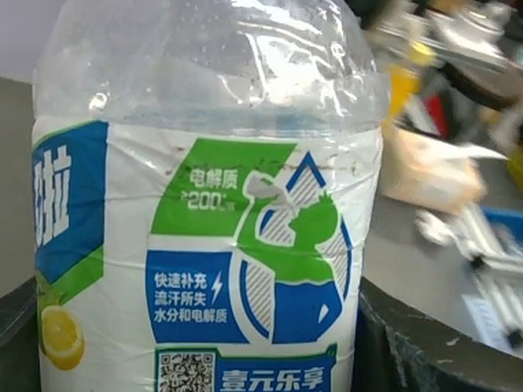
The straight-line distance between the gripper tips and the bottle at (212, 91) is 7.9 cm.
